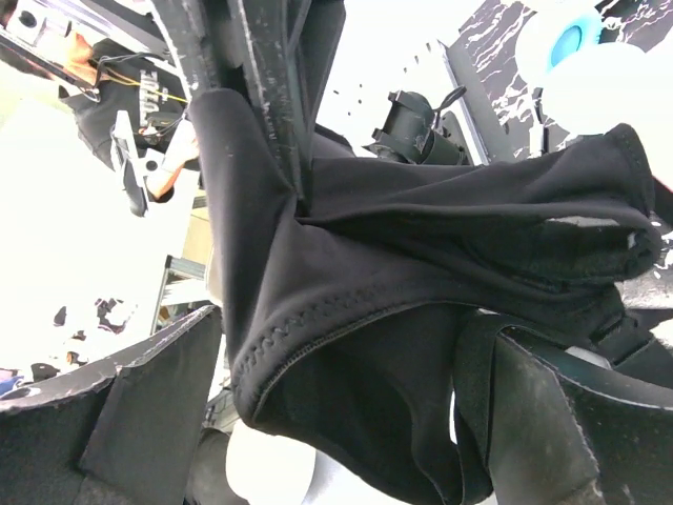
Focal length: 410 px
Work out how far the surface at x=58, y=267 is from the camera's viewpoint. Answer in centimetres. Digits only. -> 211.2
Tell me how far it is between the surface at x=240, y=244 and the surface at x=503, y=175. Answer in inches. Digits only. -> 3.1
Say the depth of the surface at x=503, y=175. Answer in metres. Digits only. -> 0.120
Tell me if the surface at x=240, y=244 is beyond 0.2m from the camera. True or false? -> False
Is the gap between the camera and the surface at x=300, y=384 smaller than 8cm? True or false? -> False
